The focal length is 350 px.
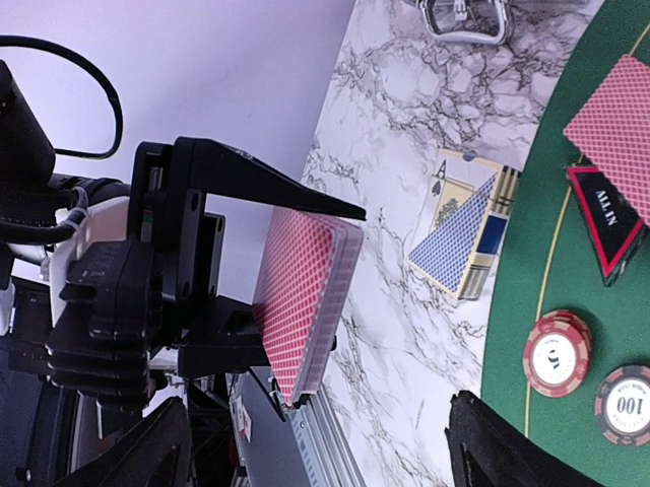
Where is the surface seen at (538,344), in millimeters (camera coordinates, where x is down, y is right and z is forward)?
(54, 117, 153)

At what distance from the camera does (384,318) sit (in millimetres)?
314

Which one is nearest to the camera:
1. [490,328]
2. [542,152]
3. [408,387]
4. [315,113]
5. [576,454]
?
[576,454]

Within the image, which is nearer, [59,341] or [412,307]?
[59,341]

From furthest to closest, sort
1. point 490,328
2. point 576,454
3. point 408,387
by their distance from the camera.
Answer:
point 408,387 > point 490,328 > point 576,454

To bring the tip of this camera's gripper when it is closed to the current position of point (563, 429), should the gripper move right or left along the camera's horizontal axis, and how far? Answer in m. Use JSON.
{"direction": "right", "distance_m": 0.132}

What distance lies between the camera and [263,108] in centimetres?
52.9

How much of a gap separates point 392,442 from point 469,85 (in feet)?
1.004

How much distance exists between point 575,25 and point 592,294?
162 millimetres

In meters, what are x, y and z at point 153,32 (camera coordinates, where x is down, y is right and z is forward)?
(-0.307, -0.240, 0.416)

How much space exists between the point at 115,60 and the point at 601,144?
1.885 feet

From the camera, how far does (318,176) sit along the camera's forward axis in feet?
1.632

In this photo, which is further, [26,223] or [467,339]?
[467,339]

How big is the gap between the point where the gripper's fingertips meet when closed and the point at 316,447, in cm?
37.2

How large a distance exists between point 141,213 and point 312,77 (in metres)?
0.465

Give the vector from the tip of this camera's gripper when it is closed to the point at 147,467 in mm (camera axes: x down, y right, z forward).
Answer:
(1, -41, -30)

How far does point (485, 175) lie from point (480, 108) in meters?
0.066

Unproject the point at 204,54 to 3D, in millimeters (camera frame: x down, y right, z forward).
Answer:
(-281, -168, 457)

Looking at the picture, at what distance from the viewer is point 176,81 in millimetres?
466

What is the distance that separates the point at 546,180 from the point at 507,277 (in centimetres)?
6.4

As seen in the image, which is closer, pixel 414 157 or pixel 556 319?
pixel 556 319

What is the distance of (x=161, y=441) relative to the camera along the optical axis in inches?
2.87

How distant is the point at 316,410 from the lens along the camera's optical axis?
16.51 inches

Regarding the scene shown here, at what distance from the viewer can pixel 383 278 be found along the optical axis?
323 millimetres

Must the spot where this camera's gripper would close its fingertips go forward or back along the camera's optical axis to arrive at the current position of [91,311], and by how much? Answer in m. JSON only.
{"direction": "back", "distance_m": 0.026}

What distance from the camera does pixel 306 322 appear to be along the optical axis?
11.4 cm

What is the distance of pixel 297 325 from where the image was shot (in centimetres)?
12.1
